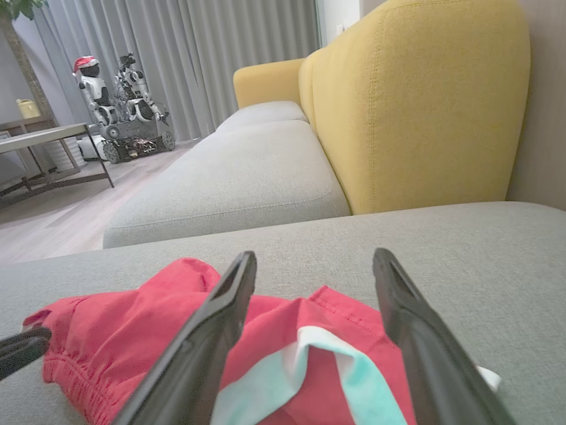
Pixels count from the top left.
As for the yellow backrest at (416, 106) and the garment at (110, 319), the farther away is the yellow backrest.
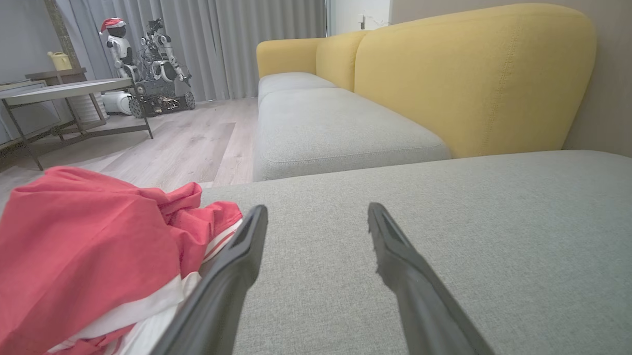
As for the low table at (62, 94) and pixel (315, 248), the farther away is the low table at (62, 94).
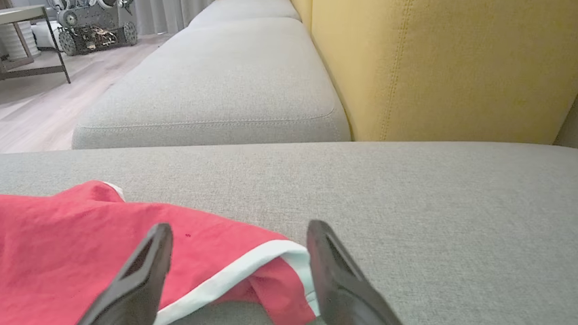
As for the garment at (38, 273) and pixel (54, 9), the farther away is pixel (54, 9).
